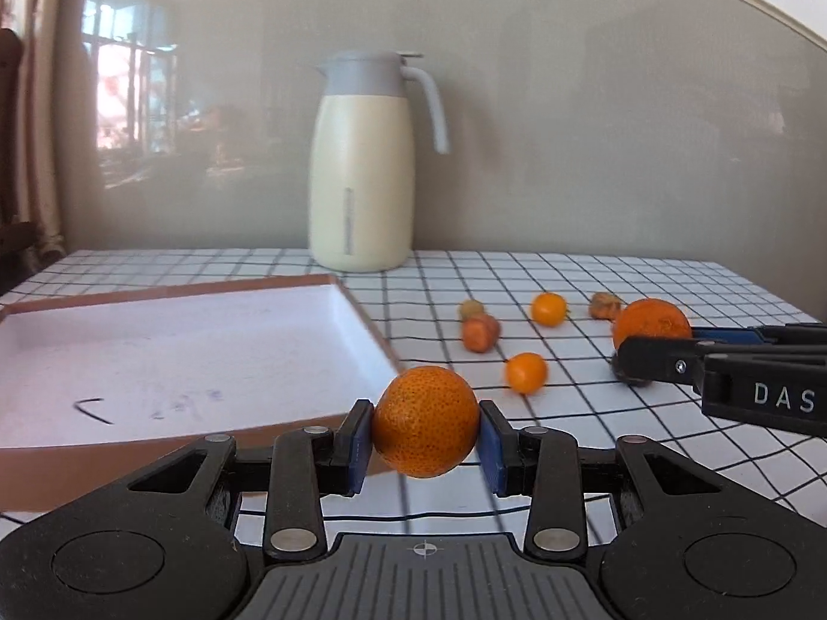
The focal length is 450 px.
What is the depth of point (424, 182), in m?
0.64
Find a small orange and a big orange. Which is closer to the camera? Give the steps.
Small orange: pixel (527, 371), depth ≈ 30.9 cm
Big orange: pixel (427, 414), depth ≈ 12.8 cm
Depths: 12.8 < 30.9
Closer: big orange
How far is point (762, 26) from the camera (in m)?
0.58
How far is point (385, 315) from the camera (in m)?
0.44
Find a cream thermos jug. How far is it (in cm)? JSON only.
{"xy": [364, 147], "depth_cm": 49.0}
